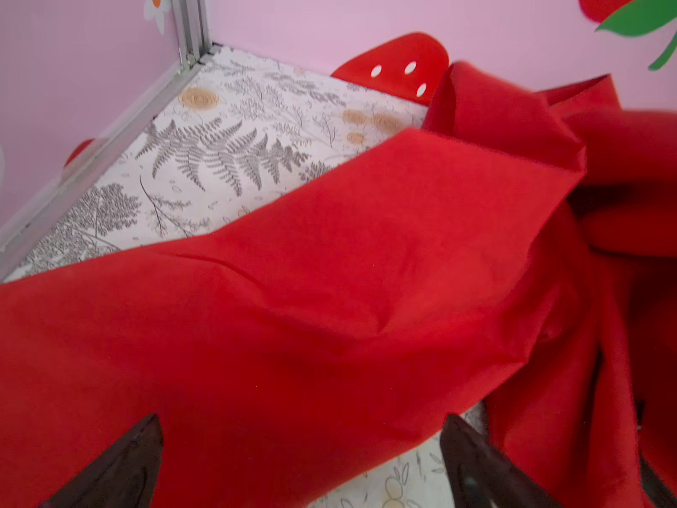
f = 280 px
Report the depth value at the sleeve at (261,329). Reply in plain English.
The sleeve at (261,329) sits about 0.159 meters away.
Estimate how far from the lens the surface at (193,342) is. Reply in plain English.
Depth: 0.150 meters.
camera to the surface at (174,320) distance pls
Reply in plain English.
The surface at (174,320) sits about 0.153 meters away.
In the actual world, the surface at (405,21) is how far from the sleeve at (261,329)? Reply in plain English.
0.381 meters
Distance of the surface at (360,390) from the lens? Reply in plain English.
The camera is 0.155 meters from the surface at (360,390).
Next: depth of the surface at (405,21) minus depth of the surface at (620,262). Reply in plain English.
About 0.201 meters further away.
